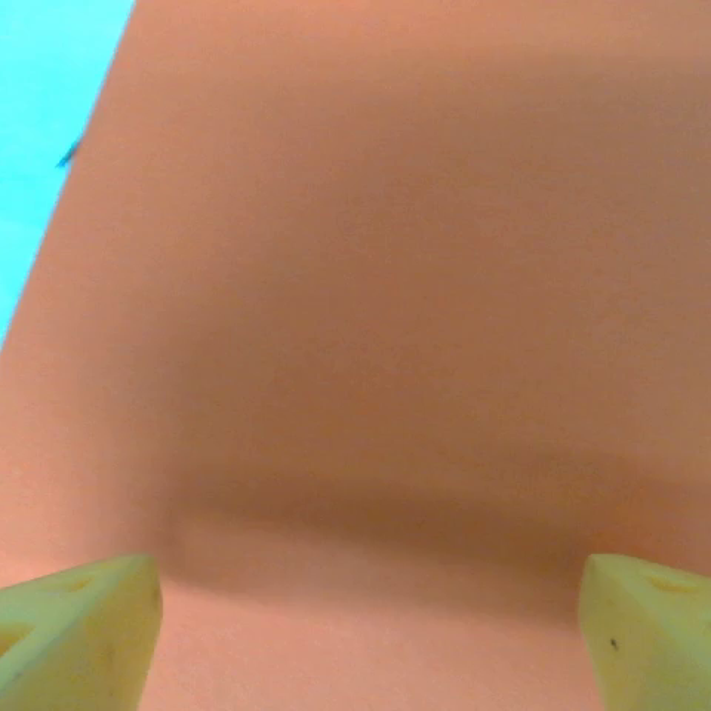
gap fingertips the sheet @ (397, 267) = 2.0 in
